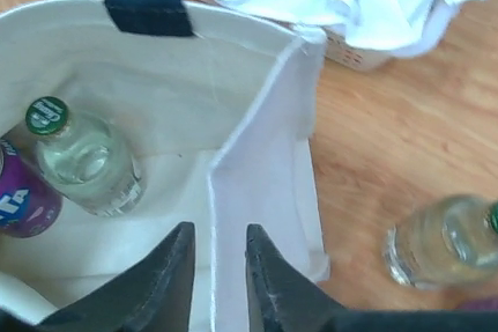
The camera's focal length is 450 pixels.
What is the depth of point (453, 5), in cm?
36.8
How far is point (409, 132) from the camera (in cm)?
45.7
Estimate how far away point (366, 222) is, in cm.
42.9
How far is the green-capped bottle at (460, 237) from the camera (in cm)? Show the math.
Real span ≈ 6.5 cm
Endpoints: (455, 194), (467, 284)
Span in the image = sqrt((467 - 455)^2 + (284 - 194)^2) = 91 px
Depth = focal length * real span / span in the image = 450 * 6.5 / 91 = 32.1 cm
